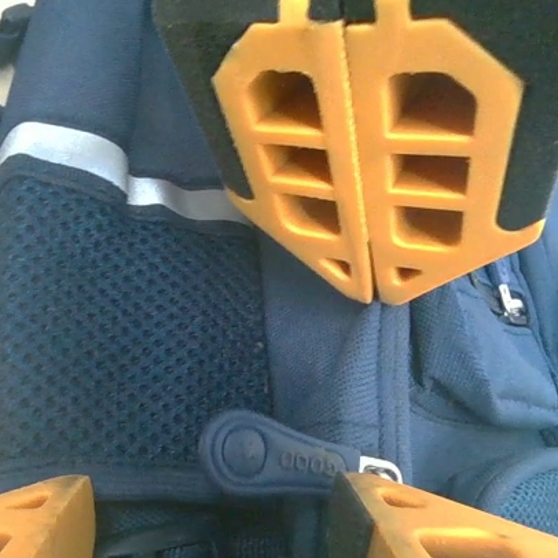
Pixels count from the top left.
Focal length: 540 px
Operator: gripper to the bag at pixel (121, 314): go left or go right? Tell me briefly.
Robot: For the bag, it's left.
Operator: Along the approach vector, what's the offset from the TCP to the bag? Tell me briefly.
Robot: The bag is 31 millimeters ahead.
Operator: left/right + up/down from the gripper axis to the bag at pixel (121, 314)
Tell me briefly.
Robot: Shift 20 millimeters to the left and 20 millimeters up.
